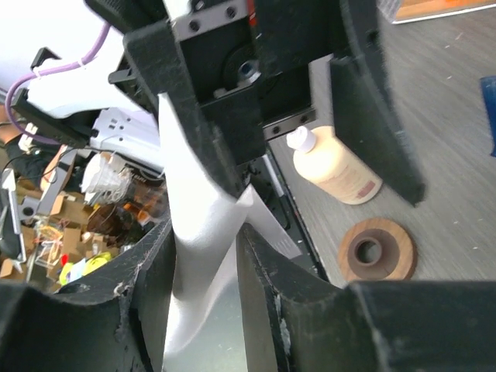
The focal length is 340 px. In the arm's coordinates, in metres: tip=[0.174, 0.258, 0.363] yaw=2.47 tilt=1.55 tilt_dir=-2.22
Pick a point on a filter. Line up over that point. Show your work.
Filter: at (199, 232)
Spot straight below the gripper: (471, 347)
Gap right in the picture ≈ 0.013 m, ignoring height (the point only appears left of the landing spot because of the viewpoint)
Gap up in the picture ≈ -0.014 m, ignoring height (the point only appears above the landing spot because of the viewpoint)
Picture right, in the arm's axes = (cos(yaw), sin(yaw)) = (cos(2.47), sin(2.47)) = (-0.783, 0.622)
Picture up, in the arm's axes = (-sin(yaw), cos(yaw)) = (-0.622, -0.783)
Move = gap right × picture right + gap up × picture up = 0.013 × (-0.783, 0.622) + (-0.014) × (-0.622, -0.783) = (-0.001, 0.019) m
New position = tip + move = (0.174, 0.258) + (-0.001, 0.019) = (0.173, 0.277) m
Length of the move = √((-0.001)² + 0.019²) = 0.019 m
Lined up already (within 0.02 m)? 0.019 < 0.02, so yes
